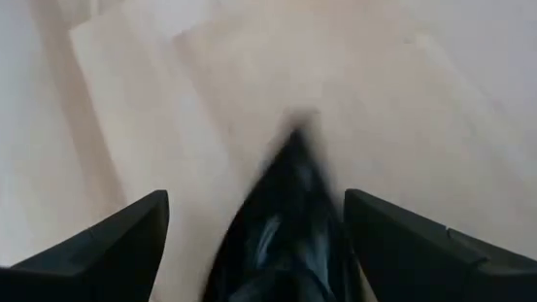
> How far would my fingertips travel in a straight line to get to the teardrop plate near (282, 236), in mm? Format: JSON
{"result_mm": 17}
